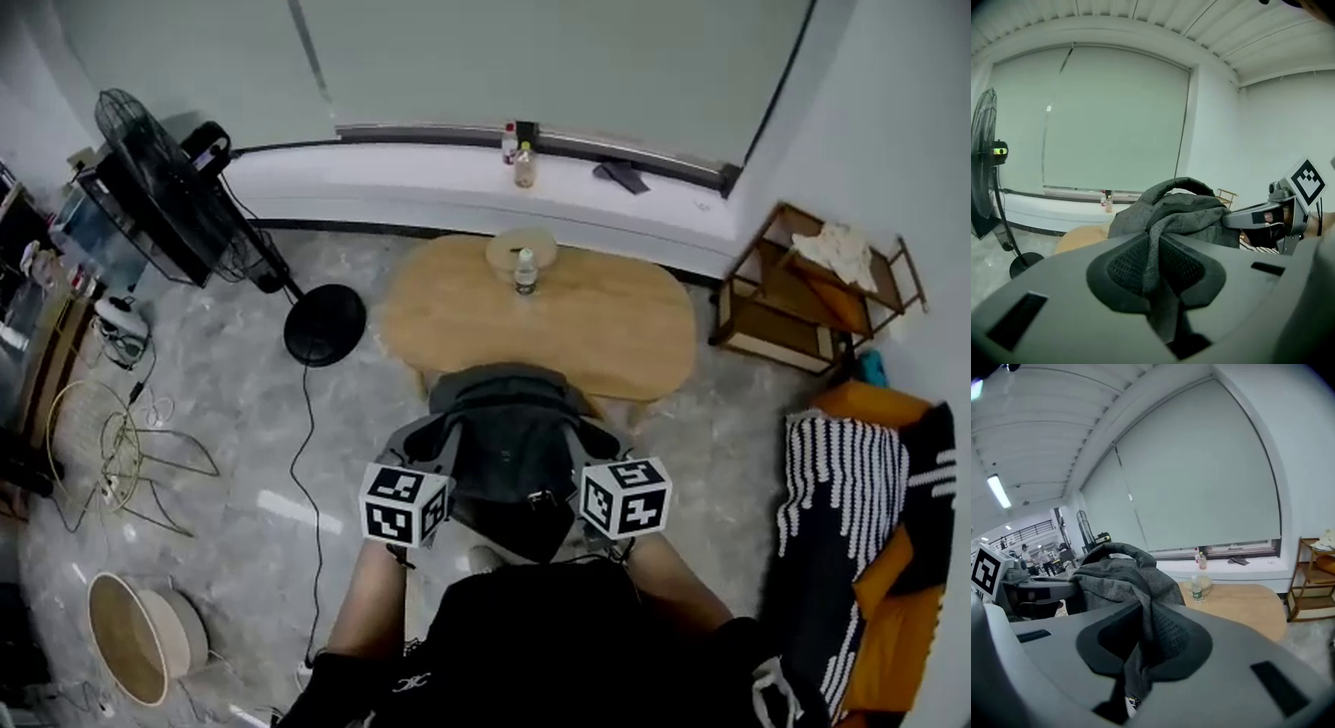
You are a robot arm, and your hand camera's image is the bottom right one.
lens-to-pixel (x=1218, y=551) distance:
1.6 m
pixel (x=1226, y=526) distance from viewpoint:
1.2 m
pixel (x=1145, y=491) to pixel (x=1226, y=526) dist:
1.3 m
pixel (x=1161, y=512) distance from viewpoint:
1.6 m
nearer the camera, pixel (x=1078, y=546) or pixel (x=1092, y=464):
Pixel (x=1092, y=464)
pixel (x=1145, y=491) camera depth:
1.7 m
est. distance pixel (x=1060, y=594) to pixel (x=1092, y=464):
3.2 m
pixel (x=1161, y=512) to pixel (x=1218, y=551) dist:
1.1 m
